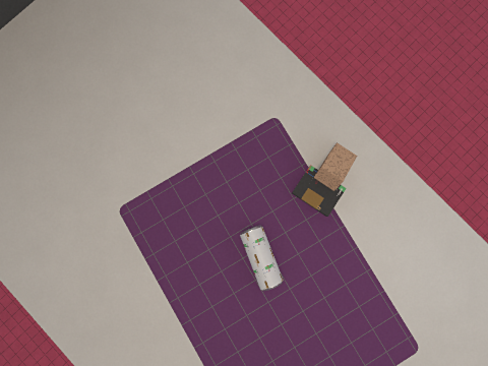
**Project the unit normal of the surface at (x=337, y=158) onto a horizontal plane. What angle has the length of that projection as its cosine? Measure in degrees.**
62°.

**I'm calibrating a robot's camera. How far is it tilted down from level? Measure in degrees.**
83°.

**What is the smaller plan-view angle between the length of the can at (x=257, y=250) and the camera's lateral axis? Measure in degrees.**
69°.

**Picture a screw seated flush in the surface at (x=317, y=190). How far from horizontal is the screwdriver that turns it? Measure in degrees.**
90°.

